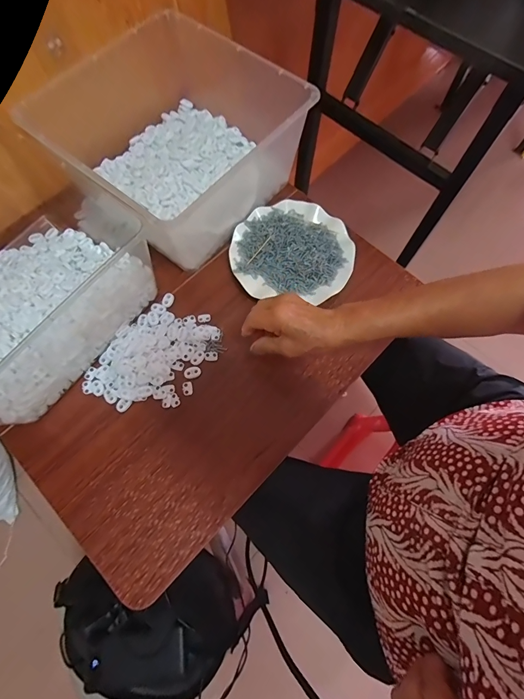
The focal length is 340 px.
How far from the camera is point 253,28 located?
69.9 cm

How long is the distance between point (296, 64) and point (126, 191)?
47.3cm

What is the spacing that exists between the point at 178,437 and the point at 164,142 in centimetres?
49.1

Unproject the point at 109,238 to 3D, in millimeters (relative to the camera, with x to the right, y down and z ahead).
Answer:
(-239, -174, 535)

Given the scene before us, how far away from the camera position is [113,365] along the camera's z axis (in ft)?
1.535

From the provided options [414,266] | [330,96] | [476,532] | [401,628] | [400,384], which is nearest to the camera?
[476,532]

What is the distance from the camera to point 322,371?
479mm

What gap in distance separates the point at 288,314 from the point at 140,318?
9.60 inches

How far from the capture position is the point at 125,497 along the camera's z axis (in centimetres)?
42.2

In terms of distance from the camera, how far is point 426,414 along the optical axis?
456 mm

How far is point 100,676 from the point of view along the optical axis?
52.1 cm

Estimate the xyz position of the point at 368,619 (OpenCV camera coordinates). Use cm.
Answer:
(11.3, 28.7, 35.5)

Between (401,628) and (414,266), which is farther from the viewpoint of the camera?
(414,266)

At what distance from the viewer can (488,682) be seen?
0.638ft

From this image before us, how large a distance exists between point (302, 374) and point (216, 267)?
215 mm

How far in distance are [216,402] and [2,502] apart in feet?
2.651

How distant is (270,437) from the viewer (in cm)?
44.0

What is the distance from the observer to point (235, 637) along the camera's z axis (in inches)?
22.51

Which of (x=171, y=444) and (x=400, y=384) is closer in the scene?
(x=171, y=444)

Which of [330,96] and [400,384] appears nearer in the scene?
[400,384]

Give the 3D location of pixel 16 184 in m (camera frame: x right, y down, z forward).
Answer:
(-0.375, -0.250, 0.521)

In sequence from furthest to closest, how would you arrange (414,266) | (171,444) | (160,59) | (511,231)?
(414,266) > (511,231) > (160,59) > (171,444)

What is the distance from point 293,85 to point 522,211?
67.22 inches
